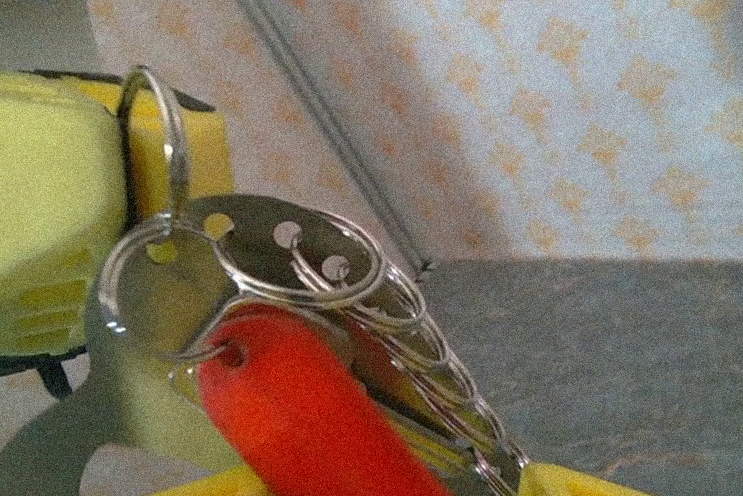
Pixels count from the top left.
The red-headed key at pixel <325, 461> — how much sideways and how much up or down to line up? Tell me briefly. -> Just 1.0 cm left and 2.1 cm up.
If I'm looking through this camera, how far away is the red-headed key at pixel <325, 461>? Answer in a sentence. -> The depth is 7.1 cm.
